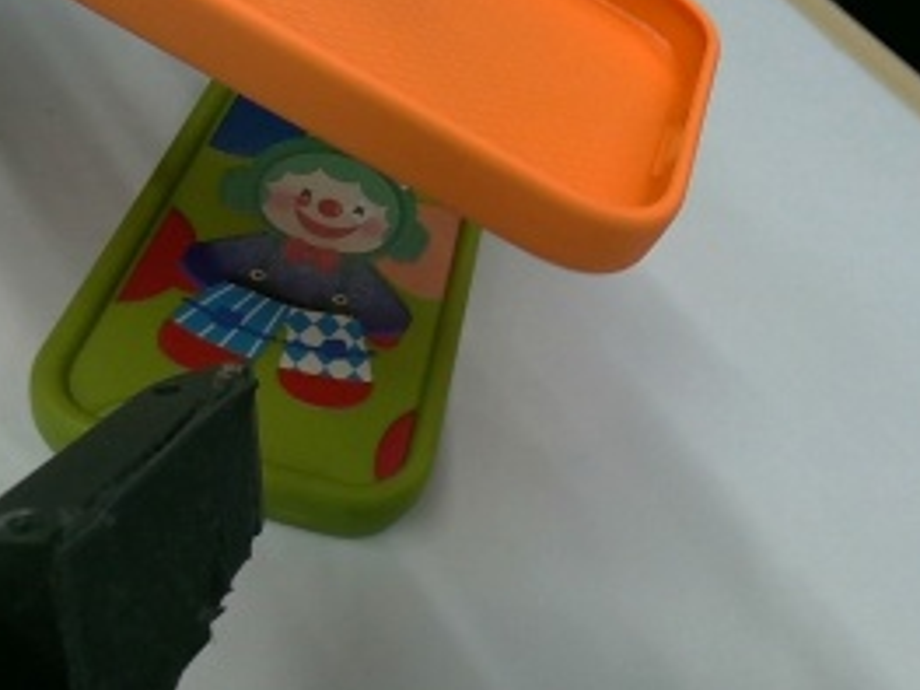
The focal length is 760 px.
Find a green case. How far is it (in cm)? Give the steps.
Position in the image: (285, 267)
Edges: (108, 250), (440, 431)
Apparent span = √((440 − 108)² + (431 − 250)²) = 378 px
Actual span ≈ 7.7 cm
Distance = focal length × actual span / apparent span = 760 × 7.7 / 378 = 15.5 cm
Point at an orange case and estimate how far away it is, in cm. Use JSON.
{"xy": [466, 43], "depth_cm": 12.0}
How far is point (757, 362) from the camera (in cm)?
21.8
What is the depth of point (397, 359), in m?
0.16
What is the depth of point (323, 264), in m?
0.17
